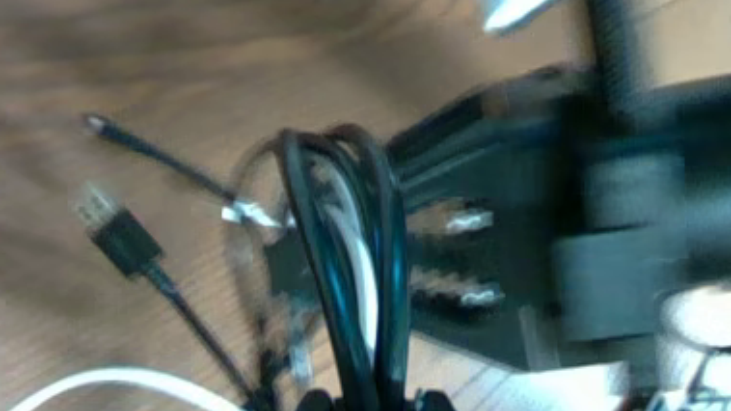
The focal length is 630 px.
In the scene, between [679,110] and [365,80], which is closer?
[679,110]

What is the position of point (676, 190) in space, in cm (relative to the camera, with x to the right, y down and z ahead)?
(7.5, -0.4, 14.9)

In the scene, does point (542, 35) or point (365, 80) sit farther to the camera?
point (542, 35)

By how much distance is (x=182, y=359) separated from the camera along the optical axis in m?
0.313

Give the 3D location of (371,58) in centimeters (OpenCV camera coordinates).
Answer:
(0.4, -10.7, 46.0)

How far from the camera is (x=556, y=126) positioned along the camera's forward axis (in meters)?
0.156

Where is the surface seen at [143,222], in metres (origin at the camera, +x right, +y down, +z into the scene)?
(-0.111, 0.009, 0.317)

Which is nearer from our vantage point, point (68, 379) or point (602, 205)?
point (602, 205)

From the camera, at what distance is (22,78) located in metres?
0.295

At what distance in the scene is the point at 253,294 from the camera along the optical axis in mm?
349

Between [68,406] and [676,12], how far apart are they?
818mm

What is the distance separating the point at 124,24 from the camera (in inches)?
13.22

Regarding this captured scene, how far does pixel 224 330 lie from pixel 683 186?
24.7 centimetres

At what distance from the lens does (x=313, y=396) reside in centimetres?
9.1

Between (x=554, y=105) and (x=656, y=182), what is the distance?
3.2cm

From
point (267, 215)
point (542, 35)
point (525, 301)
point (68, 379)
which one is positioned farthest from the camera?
point (542, 35)

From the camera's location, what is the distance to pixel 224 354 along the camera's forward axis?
32.9cm

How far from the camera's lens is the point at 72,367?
0.279 m

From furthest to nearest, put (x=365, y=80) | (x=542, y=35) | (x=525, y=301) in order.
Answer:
(x=542, y=35) > (x=365, y=80) > (x=525, y=301)

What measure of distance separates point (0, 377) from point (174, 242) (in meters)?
0.098

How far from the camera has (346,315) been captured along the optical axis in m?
0.085

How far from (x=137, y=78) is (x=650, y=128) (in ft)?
0.877

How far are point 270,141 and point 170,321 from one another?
0.124m
